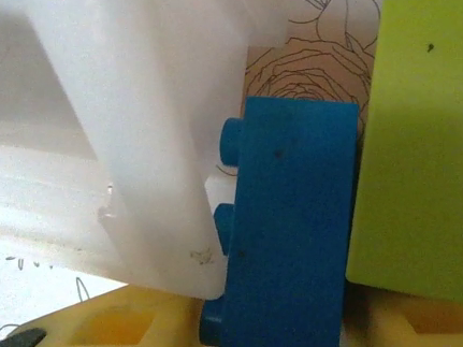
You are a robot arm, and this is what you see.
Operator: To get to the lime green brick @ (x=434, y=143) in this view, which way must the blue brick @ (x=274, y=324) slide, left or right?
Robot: right
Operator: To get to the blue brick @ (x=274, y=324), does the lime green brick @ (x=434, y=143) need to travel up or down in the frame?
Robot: down
